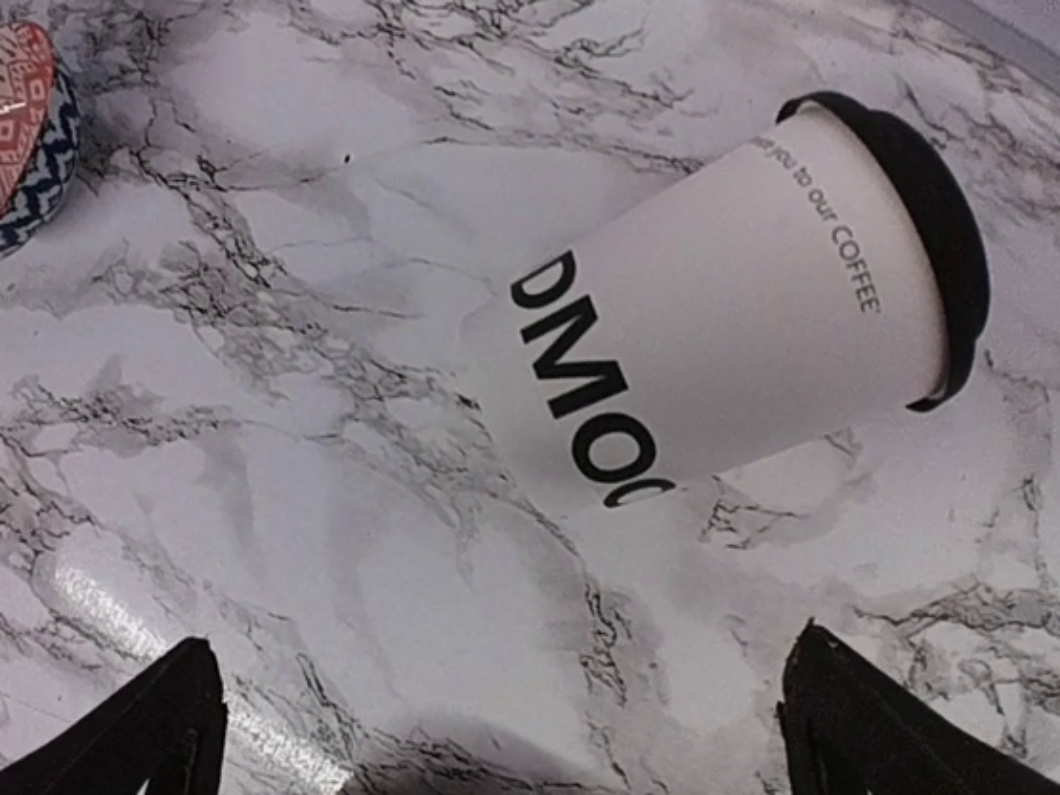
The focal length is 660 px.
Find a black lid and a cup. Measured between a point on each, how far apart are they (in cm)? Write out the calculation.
Black lid: at (936, 203), depth ~ 12.0 cm
Cup: at (791, 297), depth ~ 12.7 cm
Offset across the image ~ 4.1 cm
Depth offset = 12.7 - 12.0 = 0.7 cm
Distance = sqrt(offset across the image**2 + depth offset**2) = sqrt(4.1**2 + 0.7**2) = 4.2 cm
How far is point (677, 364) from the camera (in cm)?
13.4
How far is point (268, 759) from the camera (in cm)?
20.3
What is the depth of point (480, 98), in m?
0.23
